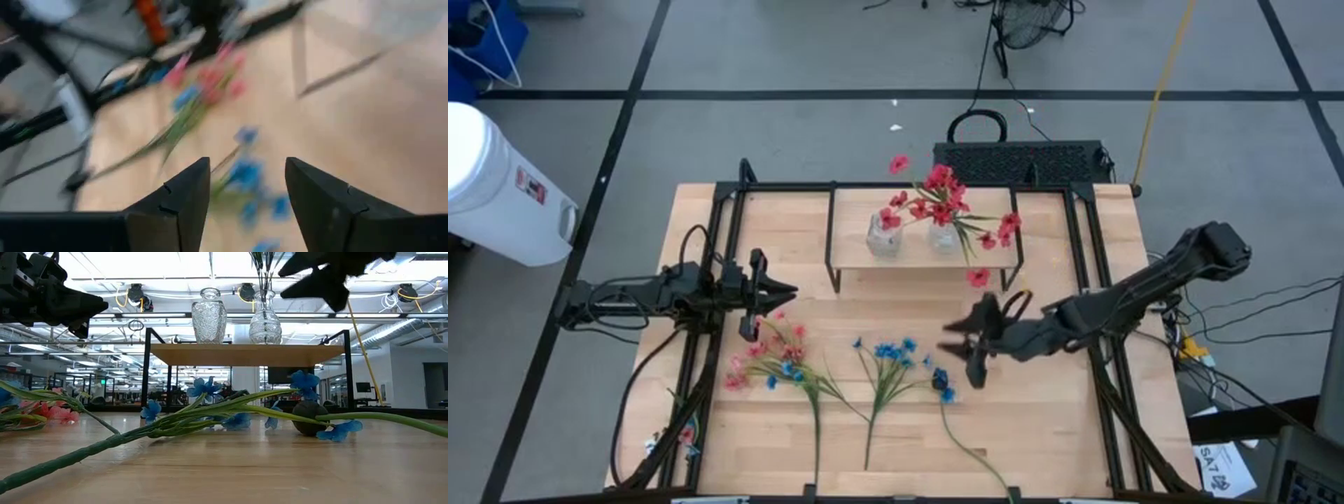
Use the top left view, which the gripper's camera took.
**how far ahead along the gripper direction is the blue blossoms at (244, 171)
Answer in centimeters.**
17.7 centimeters

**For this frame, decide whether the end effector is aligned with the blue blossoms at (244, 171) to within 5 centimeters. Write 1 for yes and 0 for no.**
0

